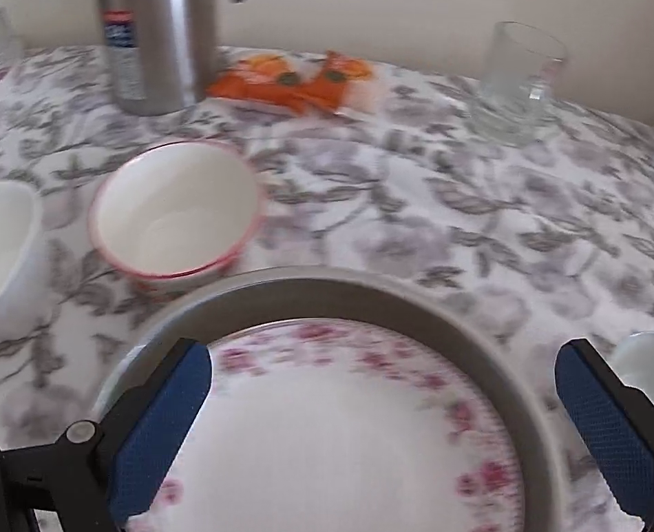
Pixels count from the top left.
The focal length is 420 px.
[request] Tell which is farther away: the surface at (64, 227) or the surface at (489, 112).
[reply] That would be the surface at (489, 112).
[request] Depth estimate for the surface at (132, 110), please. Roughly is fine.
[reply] It's 38 centimetres away.
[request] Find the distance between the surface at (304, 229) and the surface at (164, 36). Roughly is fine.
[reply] Roughly 23 centimetres.
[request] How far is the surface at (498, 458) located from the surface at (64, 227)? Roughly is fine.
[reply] About 34 centimetres.
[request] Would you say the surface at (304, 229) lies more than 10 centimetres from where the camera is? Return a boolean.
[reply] True
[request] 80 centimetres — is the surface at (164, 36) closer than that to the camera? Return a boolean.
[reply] True
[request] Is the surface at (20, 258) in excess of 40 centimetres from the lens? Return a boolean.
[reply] False
